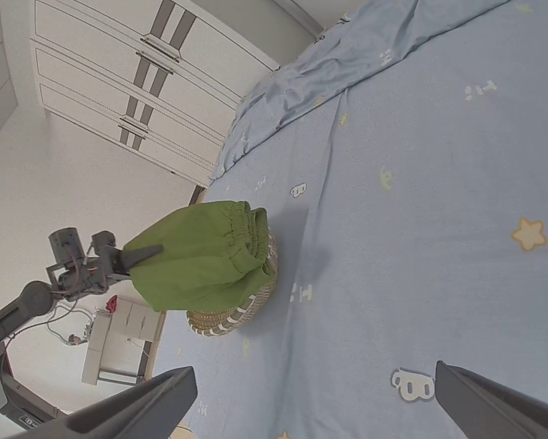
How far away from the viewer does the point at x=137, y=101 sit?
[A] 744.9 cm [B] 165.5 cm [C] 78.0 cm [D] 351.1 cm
[B] 165.5 cm
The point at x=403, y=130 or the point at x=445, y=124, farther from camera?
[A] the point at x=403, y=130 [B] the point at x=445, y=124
[A] the point at x=403, y=130
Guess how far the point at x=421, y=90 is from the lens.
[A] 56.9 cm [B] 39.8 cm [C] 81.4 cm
[B] 39.8 cm
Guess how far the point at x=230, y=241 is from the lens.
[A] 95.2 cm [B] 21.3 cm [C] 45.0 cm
[C] 45.0 cm
